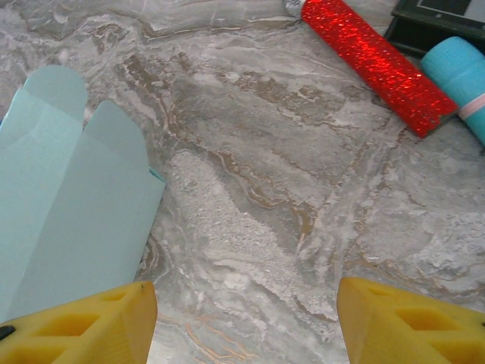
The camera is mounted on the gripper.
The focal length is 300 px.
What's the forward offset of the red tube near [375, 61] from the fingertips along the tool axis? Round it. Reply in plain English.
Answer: Along the tool axis, the red tube near [375, 61] sits beyond the tool tip by 23 cm.
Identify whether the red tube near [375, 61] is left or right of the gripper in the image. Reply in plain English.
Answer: To reach the red tube near [375, 61], the hand has to go right.
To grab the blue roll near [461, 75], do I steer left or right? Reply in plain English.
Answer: To center on the blue roll near [461, 75], the arm must translate right.
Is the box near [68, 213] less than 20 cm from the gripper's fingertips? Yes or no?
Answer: Yes
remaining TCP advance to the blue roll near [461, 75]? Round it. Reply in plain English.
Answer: The along-axis distance from the fingertips to the blue roll near [461, 75] works out to 20 cm.
